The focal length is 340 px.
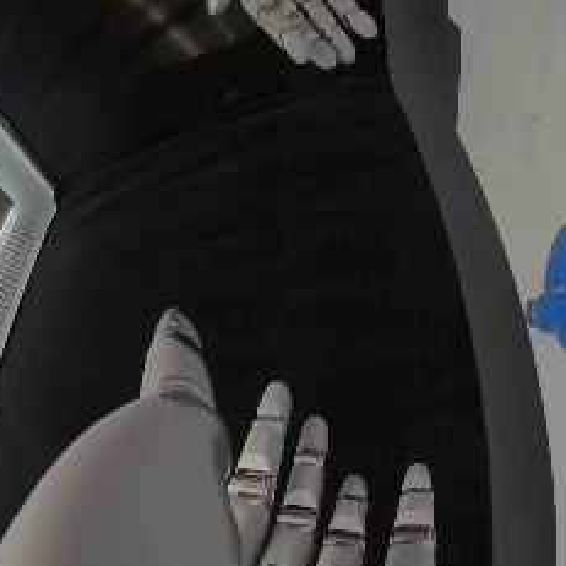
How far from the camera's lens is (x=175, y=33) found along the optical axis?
4.069ft

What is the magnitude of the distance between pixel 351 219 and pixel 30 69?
163.2 centimetres

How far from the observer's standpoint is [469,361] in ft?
1.984

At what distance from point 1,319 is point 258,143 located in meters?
1.363

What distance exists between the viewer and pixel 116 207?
4.461 feet

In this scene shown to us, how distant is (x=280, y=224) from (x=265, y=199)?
4.39 inches

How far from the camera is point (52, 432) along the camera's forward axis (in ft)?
2.682

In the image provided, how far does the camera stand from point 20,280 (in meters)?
1.382

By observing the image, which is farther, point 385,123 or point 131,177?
point 131,177

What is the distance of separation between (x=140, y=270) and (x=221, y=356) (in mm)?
470

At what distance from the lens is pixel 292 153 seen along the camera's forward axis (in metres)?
1.084

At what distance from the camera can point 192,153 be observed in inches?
52.15

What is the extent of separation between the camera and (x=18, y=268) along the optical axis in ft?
4.576

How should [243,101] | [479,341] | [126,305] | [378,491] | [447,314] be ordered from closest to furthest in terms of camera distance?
[479,341]
[378,491]
[447,314]
[126,305]
[243,101]

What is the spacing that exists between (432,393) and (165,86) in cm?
142.6

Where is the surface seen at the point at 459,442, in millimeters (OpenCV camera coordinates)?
(325, 200, 538)

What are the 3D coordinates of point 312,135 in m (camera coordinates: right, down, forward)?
(0.108, -0.385, 1.099)

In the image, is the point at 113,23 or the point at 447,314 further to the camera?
the point at 113,23

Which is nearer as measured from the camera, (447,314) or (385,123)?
(447,314)

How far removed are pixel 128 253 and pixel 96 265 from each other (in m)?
0.182

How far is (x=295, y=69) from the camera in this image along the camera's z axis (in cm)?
129.9

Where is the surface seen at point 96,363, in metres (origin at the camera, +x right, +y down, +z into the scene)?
(-0.572, 0.186, 0.902)

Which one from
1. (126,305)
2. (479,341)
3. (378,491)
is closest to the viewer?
(479,341)
